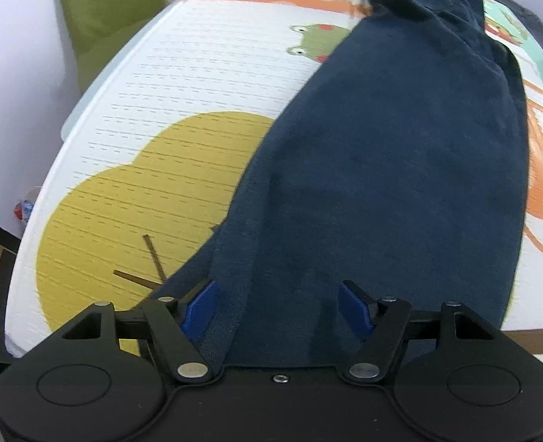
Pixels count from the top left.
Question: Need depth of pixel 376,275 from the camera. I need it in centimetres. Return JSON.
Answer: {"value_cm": 16.8}

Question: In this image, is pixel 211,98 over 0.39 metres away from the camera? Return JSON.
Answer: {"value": false}

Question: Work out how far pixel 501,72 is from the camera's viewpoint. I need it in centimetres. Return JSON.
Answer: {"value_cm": 27.4}

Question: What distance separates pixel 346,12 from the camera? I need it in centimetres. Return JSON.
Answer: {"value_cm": 33.0}

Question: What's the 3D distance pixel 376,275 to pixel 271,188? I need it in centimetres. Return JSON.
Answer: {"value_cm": 8.6}

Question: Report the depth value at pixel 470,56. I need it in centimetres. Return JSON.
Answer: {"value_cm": 27.2}

